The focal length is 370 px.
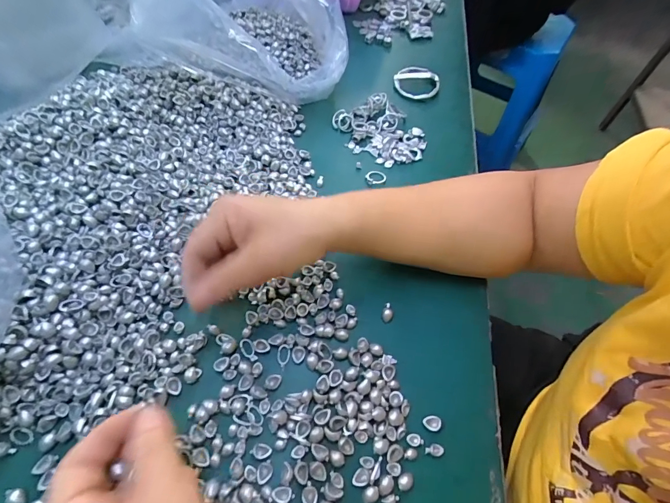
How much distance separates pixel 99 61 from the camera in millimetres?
446

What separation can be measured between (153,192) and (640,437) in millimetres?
398

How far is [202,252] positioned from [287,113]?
9.91 inches

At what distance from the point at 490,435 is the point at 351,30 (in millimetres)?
534

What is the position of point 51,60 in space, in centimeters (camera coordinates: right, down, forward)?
(-37.9, -25.5, 49.5)

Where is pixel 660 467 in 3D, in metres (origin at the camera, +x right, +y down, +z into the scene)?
(0.159, 0.106, 0.182)

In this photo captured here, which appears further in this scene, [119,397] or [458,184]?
[458,184]

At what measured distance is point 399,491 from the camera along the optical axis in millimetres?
246

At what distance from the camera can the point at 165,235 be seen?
1.099 feet

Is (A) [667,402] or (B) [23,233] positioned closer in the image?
(A) [667,402]

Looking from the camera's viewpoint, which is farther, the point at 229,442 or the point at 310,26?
the point at 310,26

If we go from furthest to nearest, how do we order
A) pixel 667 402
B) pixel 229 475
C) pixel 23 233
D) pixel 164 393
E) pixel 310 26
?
1. pixel 310 26
2. pixel 23 233
3. pixel 164 393
4. pixel 229 475
5. pixel 667 402

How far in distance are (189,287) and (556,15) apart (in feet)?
3.543

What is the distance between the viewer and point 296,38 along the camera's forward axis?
45.4 cm

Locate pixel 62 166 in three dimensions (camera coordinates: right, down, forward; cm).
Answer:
(-25.8, -8.1, 35.0)

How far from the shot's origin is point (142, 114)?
0.395 metres

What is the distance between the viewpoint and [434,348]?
305mm

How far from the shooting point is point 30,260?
0.288 meters

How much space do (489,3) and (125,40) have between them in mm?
798

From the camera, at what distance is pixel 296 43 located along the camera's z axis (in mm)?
452

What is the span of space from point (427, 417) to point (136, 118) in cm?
39.7

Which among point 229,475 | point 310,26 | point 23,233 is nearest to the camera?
point 229,475

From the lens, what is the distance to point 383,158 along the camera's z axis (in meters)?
0.414
